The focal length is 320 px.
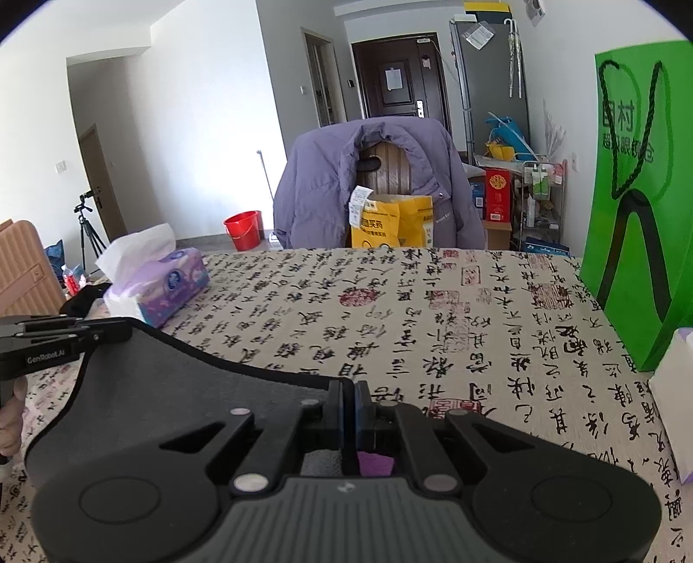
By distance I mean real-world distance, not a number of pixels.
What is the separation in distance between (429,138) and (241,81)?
7.576ft

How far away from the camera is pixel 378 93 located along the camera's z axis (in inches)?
145.07

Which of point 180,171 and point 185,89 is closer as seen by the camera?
point 185,89

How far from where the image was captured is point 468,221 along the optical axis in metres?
0.75

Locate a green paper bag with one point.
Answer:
[637, 208]

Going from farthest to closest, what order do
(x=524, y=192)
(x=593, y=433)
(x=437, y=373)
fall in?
(x=524, y=192) > (x=437, y=373) > (x=593, y=433)

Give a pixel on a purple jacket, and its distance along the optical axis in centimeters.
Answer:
[318, 180], 80.7 centimeters

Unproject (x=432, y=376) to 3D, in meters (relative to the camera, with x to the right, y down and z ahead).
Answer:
(0.063, 0.049, 0.237)

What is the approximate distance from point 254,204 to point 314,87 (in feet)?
4.64

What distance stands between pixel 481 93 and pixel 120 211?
4.37 metres

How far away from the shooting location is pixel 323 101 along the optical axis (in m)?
3.00

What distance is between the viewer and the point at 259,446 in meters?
0.07

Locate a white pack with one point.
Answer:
[676,390]

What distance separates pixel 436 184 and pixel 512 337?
20.08 inches

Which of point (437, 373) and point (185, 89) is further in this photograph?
point (185, 89)

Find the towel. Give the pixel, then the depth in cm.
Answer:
(173, 381), 19.0 cm

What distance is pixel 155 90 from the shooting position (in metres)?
2.25

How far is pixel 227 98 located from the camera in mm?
2177

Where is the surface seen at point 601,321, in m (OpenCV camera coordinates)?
(0.247, 0.009, 0.244)

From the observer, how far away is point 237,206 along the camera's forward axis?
2811mm

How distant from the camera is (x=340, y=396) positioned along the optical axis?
0.364 ft
